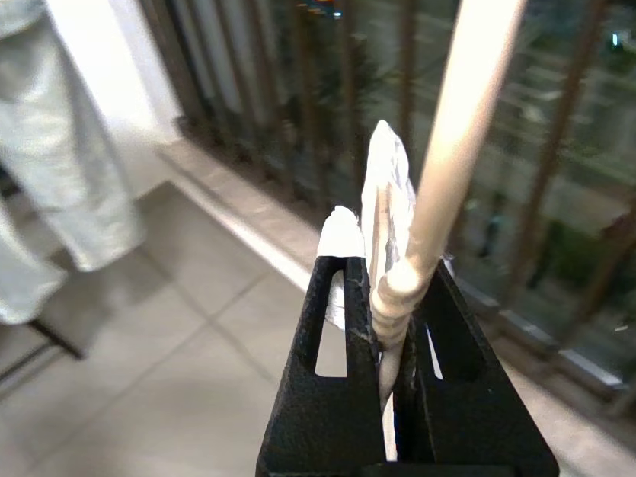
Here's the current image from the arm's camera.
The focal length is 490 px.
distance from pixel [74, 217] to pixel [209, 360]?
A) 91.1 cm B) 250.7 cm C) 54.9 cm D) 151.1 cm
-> C
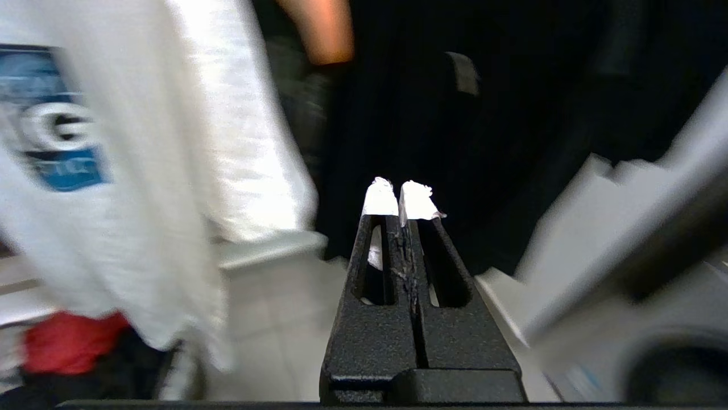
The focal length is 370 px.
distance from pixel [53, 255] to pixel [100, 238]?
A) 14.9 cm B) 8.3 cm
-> A
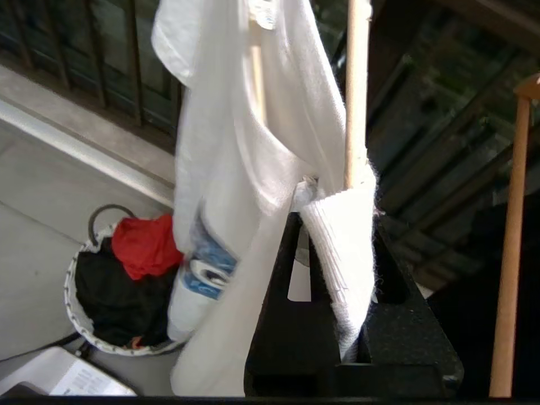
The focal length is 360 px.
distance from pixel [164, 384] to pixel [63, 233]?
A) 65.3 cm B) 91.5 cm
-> A
